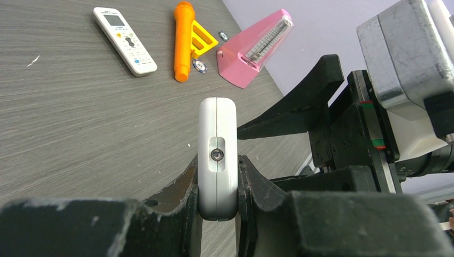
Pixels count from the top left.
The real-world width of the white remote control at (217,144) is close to 1.6 cm.
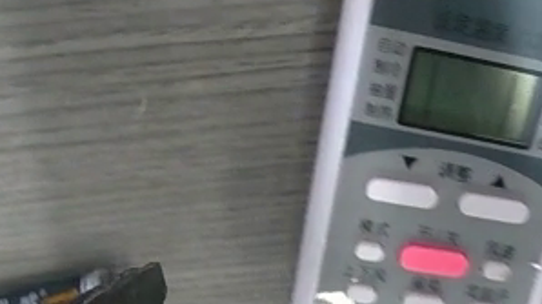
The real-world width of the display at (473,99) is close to 1.5 cm.
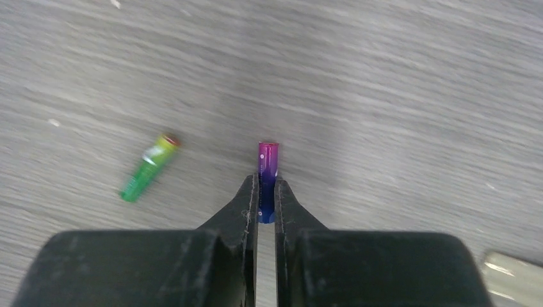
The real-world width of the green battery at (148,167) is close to 1.1 cm.
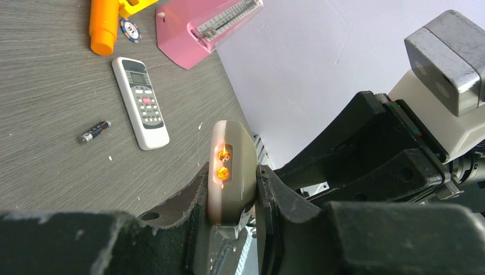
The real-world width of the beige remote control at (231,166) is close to 2.2 cm.
